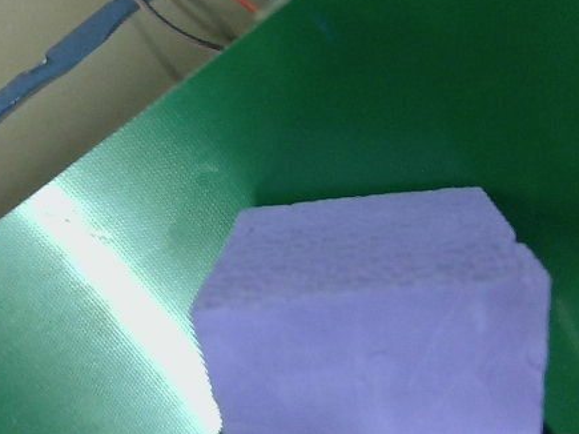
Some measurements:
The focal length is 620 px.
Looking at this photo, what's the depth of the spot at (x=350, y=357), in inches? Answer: About 4.4 in.
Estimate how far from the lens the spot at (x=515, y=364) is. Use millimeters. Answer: About 109 mm.
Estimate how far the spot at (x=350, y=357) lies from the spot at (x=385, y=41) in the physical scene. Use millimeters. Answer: About 80 mm.
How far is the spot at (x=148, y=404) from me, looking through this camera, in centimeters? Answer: About 18.7 cm.
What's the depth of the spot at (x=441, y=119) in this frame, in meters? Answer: About 0.155 m.
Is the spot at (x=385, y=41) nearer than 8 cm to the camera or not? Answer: No.
